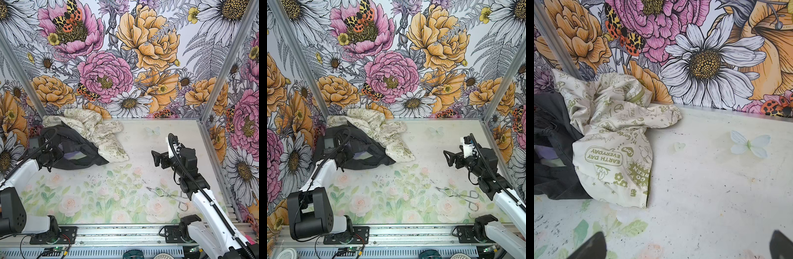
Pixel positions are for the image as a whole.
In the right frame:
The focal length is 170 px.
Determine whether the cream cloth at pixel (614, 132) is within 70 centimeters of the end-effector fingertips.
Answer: yep
